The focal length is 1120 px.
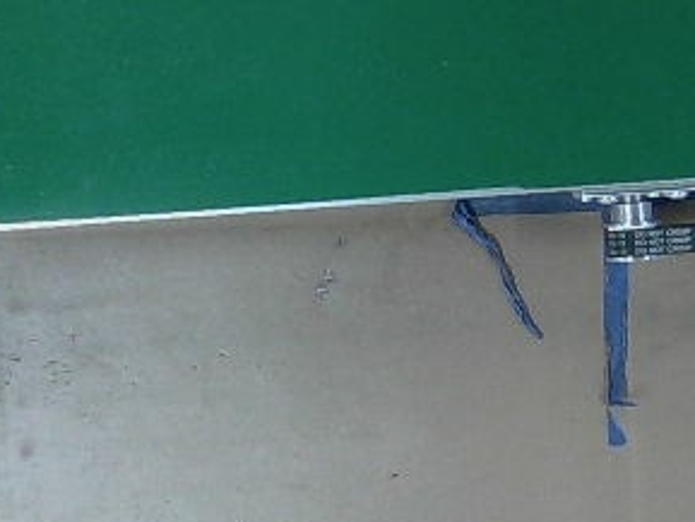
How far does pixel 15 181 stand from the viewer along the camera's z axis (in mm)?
396

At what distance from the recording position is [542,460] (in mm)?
450

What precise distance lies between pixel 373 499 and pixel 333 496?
0.02 metres

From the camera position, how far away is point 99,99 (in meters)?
0.39

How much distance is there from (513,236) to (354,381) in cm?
8.7

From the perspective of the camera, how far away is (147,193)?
0.39 meters

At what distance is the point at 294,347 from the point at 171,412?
5.7 cm

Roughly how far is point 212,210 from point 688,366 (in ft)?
0.66

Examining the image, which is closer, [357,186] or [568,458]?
[357,186]

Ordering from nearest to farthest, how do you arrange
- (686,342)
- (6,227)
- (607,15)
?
(607,15) → (6,227) → (686,342)

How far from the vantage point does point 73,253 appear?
0.47 m

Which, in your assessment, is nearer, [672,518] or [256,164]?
[256,164]

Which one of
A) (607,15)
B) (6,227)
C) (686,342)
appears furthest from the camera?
(686,342)

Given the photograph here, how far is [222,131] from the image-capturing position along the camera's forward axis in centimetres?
38.7

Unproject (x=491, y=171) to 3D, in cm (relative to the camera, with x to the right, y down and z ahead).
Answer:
(4.9, -3.0, 37.7)

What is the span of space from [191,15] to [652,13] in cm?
15.5

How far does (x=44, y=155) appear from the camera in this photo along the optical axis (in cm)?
39.5

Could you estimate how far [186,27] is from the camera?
1.274 feet

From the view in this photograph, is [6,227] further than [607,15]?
Yes

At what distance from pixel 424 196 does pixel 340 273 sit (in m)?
0.09

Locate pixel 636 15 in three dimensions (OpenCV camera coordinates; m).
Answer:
(0.097, -0.082, 0.371)

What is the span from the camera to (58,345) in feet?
1.54

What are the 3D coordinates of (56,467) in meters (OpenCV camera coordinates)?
(-0.119, 0.085, 0.473)
